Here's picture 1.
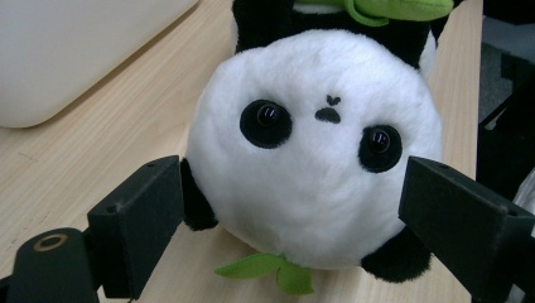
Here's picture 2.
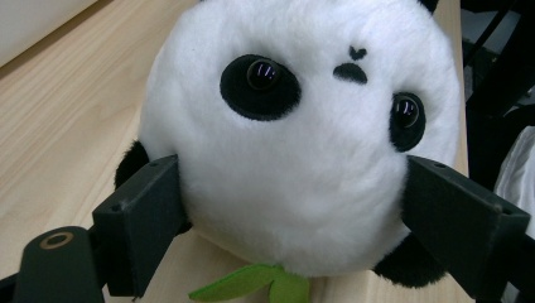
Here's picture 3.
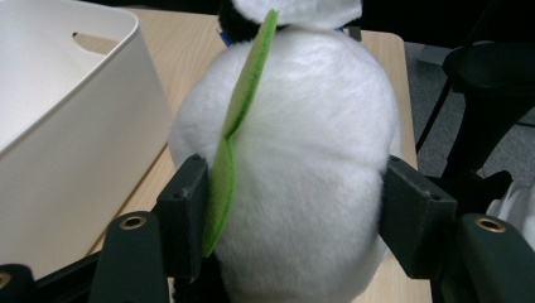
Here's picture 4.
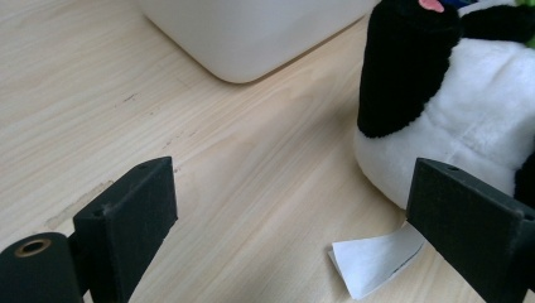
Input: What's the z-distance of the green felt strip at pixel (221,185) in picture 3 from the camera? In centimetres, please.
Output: 8.0 centimetres
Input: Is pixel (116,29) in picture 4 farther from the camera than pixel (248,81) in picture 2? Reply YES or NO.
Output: YES
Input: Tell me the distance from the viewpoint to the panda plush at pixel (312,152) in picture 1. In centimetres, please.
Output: 11.2 centimetres
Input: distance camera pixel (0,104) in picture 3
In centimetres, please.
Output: 32.3 centimetres
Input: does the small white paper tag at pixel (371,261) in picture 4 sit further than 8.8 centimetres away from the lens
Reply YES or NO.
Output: YES
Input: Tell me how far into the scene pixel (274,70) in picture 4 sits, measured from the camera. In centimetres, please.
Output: 27.3 centimetres
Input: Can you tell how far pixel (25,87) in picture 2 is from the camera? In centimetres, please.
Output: 18.6 centimetres
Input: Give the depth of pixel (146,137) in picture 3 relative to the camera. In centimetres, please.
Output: 30.1 centimetres
